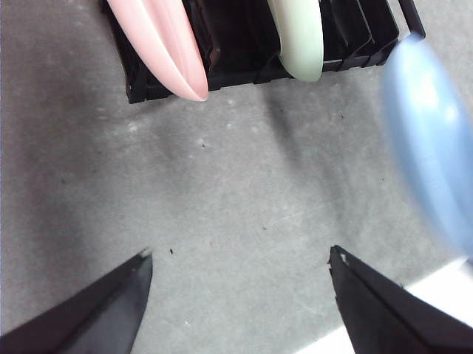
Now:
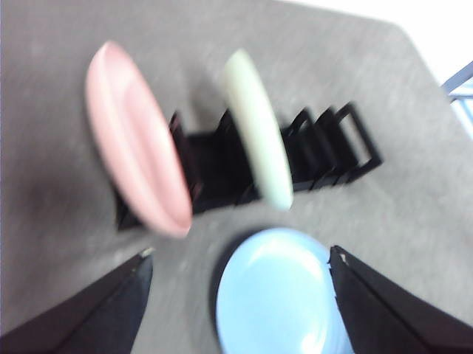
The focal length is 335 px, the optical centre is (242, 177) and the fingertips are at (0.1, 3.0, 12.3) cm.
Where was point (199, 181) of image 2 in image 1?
[215, 46]
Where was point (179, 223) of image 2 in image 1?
[195, 88]
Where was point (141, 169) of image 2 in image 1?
[151, 16]
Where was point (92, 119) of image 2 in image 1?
out of view
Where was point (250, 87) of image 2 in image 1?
out of view
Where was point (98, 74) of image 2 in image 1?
out of view
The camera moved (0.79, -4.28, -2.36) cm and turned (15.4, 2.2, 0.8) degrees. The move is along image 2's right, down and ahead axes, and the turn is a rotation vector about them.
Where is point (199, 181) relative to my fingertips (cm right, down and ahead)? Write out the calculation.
In image 1: (215, 46)
Lens distortion: small
Corrected for the turn = (215, 46) rotated by (-15.4, -2.2, -0.8) degrees = (203, 142)
Disparity in y = 142 - 181 = -39 px
Pixels from centre = 142 - 177 = -35 px
Depth = (focal length · move down - pixels from centre · move ahead) / disparity = (335 · (-4.28) - (-35) · (-2.36)) / (-39) = (-1433.8 - 82.6) / (-39) = -1516.4 / (-39) = 38.9 cm
Right of the camera = (x - centre x) · depth / focal length = (199 - 242) · 38.9 / 335 = -5.0 cm
Down from the camera = (y - centre y) · depth / focal length = (181 - 177) · 38.9 / 335 = 0.5 cm
Offset = (right, down, depth) - fingertips = (-5.0, 0.5, 38.9) - (0.1, 3.0, 12.3) = (-5.1, -2.5, 26.6) cm
If I closed now, would that point be between the fingertips? no
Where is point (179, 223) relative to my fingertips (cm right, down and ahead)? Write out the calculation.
In image 1: (195, 88)
Lens distortion: small
Corrected for the turn = (195, 88) rotated by (-15.4, -2.2, -0.8) degrees = (183, 181)
Disparity in y = 181 - 223 = -42 px
Pixels from centre = 181 - 177 = 4 px
Depth = (focal length · move down - pixels from centre · move ahead) / disparity = (335 · (-4.28) - 4 · (-2.36)) / (-42) = (-1433.8 - (-9.44)) / (-42) = -1424.36 / (-42) = 33.9 cm
Right of the camera = (x - centre x) · depth / focal length = (179 - 242) · 33.9 / 335 = -6.4 cm
Down from the camera = (y - centre y) · depth / focal length = (223 - 177) · 33.9 / 335 = 4.7 cm
Offset = (right, down, depth) - fingertips = (-6.4, 4.7, 33.9) - (0.1, 3.0, 12.3) = (-6.5, 1.7, 21.6) cm
If I closed now, would that point be between the fingertips? no
